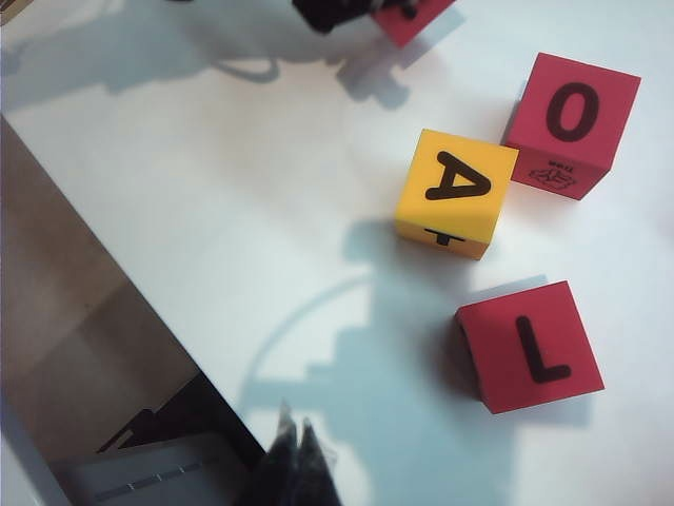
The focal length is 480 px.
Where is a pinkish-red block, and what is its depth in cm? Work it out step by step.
Location: (574, 108)
Edges: (546, 189), (588, 65)
Apparent size = √((588 - 546)² + (189 - 65)²) = 131 px
Actual size ≈ 6.6 cm
Depth = focal length × actual size / apparent size = 480 × 6.6 / 131 = 24.2 cm
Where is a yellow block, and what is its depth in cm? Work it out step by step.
Location: (453, 195)
Edges: (407, 176), (501, 206)
Apparent size = √((501 - 407)² + (206 - 176)²) = 99 px
Actual size ≈ 4.8 cm
Depth = focal length × actual size / apparent size = 480 × 4.8 / 99 = 23.3 cm
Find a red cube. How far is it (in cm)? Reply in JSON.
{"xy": [401, 28], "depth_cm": 26.8}
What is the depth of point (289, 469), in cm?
8.3
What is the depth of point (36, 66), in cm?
36.7
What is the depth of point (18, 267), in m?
1.26
